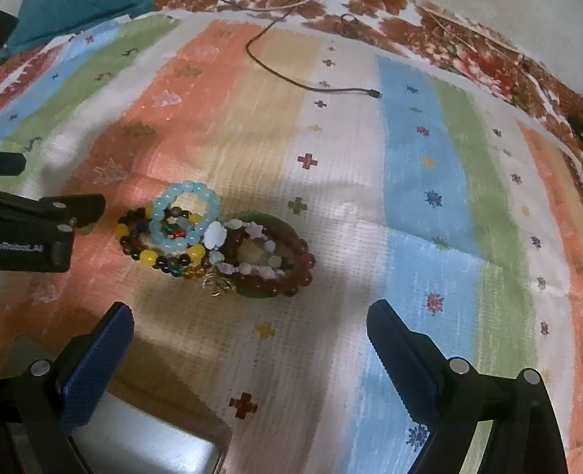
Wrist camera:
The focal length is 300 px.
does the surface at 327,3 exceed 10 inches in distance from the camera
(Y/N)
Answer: Y
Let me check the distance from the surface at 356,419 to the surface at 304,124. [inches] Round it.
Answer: 12
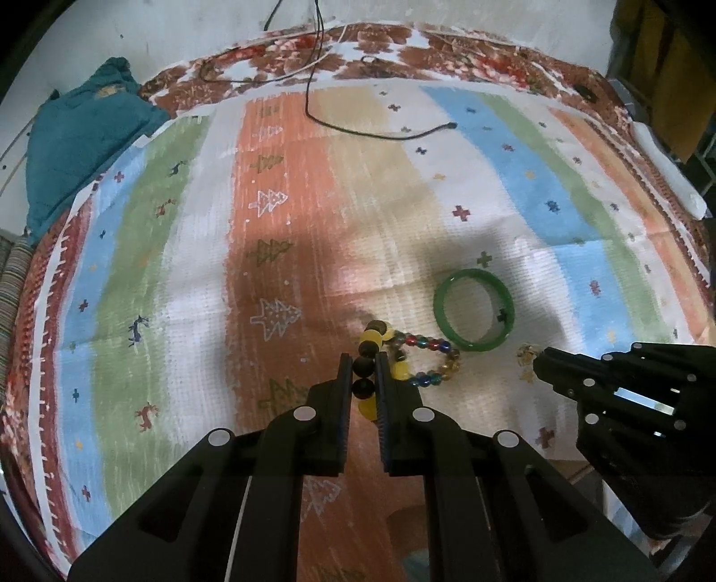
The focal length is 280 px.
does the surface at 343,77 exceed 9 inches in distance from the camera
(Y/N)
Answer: Y
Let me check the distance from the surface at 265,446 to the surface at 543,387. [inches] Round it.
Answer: 9
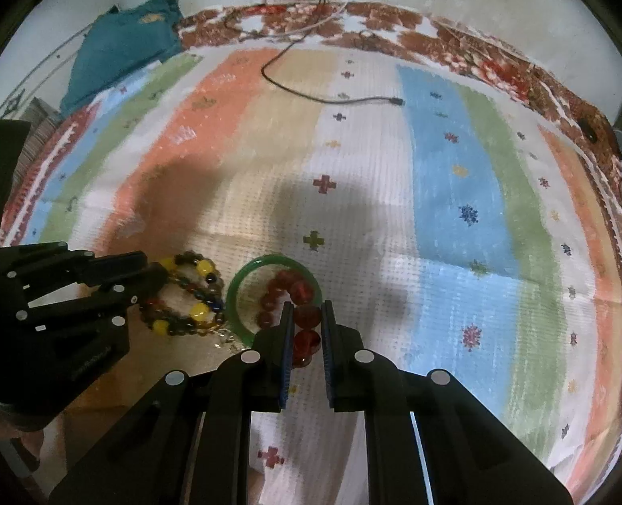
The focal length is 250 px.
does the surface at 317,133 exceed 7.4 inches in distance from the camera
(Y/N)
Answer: Y
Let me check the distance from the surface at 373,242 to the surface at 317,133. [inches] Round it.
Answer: 5
